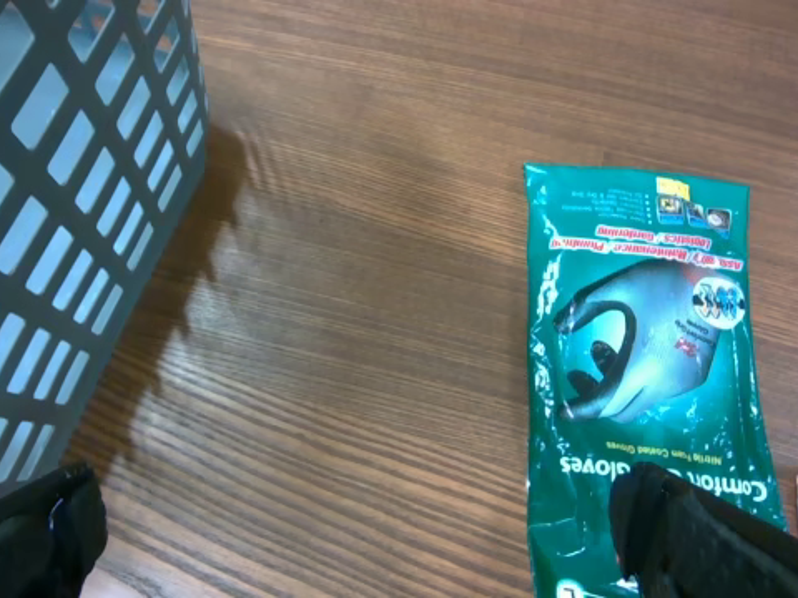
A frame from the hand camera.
Q1. Sideways, where's the teal packet @ column 642, row 359 compared to the fingertips? Round it. Answer in a sentence.
A1. I'd say 6 inches to the right.

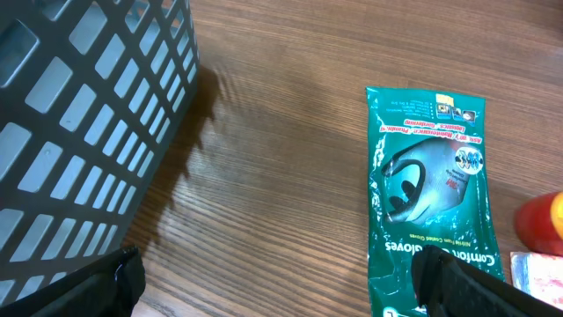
Q2. Sideways, where's the red bottle @ column 538, row 217 compared to the fingertips? Round it. Answer in a sentence.
A2. I'd say 9 inches to the right.

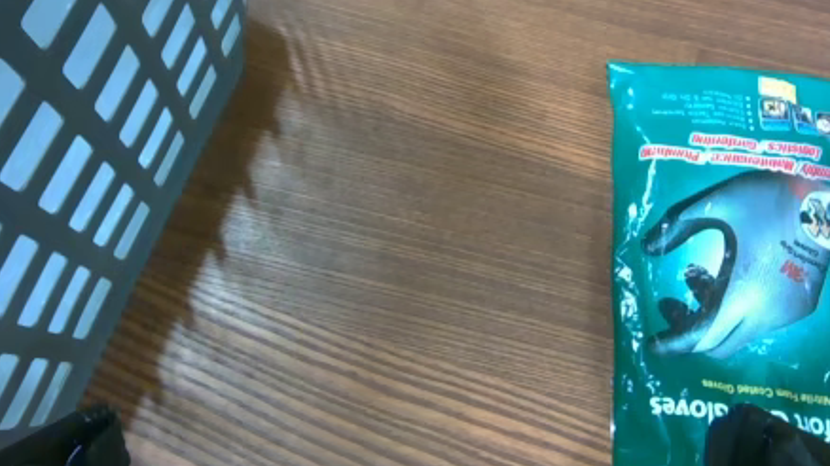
Q3. Sideways, where's the teal packet @ column 741, row 281 compared to the fingertips? Round it. Answer in a sentence.
A3. I'd say 6 inches to the right.

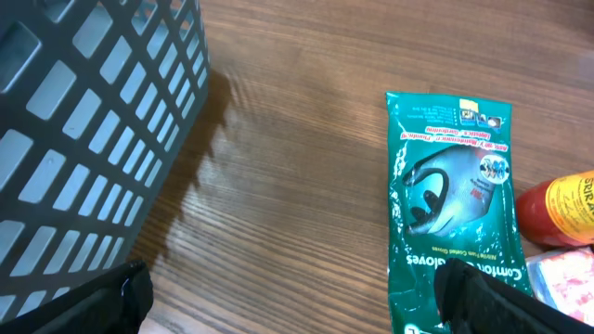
Q4. Sideways, where's the teal packet @ column 450, row 188 compared to the fingertips? Round it. Answer in a sentence.
A4. I'd say 6 inches to the right.

